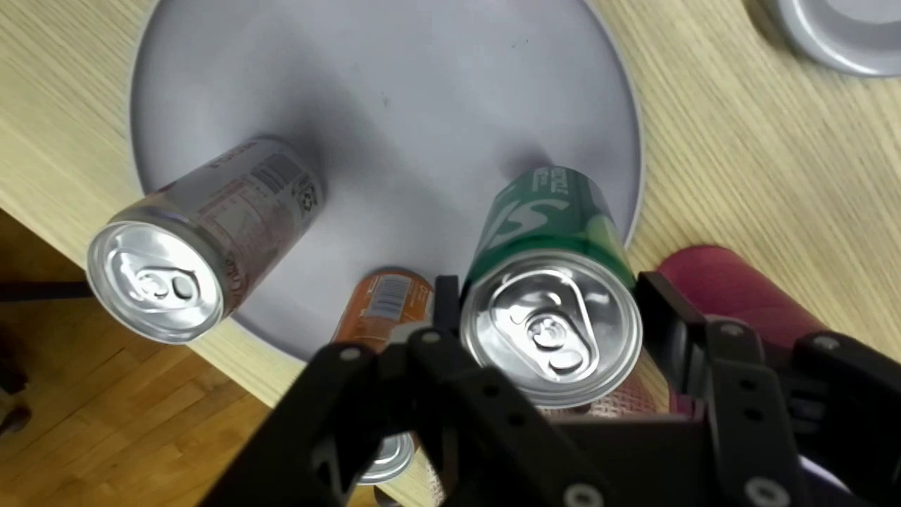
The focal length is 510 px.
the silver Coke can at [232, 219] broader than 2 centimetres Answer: Yep
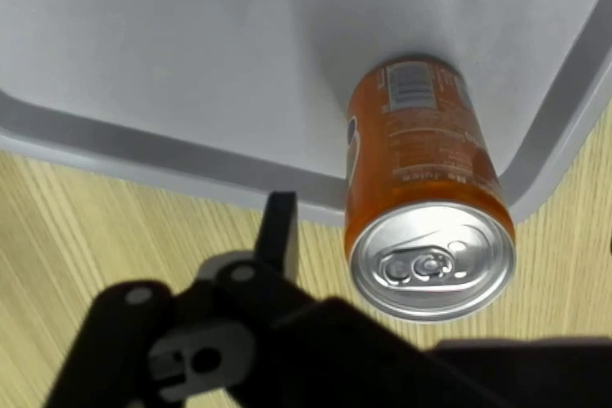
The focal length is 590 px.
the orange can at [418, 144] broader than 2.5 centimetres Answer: Yep
